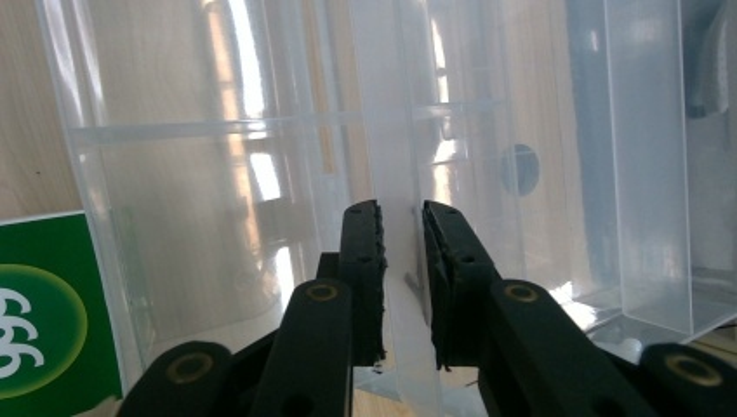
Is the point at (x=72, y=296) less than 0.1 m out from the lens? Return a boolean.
False

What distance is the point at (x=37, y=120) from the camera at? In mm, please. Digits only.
214

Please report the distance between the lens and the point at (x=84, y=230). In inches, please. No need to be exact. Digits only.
6

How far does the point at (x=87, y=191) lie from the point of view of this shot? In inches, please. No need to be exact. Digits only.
9

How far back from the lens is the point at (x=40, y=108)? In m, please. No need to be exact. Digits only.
0.21

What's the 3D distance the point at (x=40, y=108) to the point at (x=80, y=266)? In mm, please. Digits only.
121

